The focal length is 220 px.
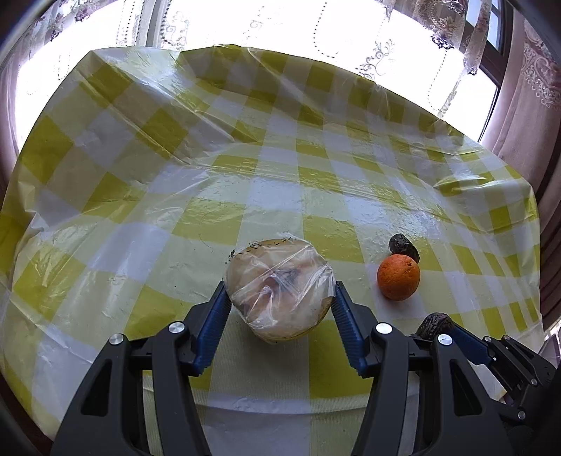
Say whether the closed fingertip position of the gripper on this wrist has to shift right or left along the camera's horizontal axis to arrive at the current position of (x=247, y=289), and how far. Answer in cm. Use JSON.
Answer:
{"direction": "left", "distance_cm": 1.8}

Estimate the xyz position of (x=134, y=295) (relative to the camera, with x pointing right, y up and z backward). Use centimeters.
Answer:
(-9.3, -4.0, -10.9)

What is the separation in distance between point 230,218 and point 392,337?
16.3cm

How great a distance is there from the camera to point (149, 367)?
60 millimetres

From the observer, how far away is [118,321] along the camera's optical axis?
0.091m

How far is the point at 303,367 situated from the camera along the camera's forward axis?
0.112 metres

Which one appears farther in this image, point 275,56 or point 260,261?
point 275,56

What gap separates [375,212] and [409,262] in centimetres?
11.6

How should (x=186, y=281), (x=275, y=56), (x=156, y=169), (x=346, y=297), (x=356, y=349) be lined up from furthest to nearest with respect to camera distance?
(x=275, y=56), (x=156, y=169), (x=186, y=281), (x=346, y=297), (x=356, y=349)

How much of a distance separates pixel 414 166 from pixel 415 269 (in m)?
0.382

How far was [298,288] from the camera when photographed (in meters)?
0.109

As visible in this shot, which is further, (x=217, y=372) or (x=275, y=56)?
(x=275, y=56)

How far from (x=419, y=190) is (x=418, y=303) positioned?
279 millimetres

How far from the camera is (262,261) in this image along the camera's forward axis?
0.120 metres

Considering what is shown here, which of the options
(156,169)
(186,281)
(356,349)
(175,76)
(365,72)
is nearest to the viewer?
(356,349)

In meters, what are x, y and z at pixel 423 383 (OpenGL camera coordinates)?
(0.055, -0.058, -0.055)

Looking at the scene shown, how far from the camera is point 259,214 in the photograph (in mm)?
205

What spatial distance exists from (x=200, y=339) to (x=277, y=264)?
6.1 cm

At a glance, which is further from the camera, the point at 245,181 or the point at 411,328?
the point at 245,181

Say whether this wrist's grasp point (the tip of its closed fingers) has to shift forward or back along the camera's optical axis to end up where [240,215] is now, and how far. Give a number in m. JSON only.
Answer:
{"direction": "forward", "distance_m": 0.068}

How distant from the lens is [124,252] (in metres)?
0.132

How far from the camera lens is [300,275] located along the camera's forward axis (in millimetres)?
115

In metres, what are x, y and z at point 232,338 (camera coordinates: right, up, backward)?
(-0.030, -0.064, -0.118)

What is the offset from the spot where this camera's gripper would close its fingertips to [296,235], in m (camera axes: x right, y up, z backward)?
(0.013, 0.032, -0.063)

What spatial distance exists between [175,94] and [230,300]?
0.308 m

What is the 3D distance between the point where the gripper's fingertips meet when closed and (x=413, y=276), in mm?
102

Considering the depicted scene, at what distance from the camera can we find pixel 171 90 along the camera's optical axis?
247 mm
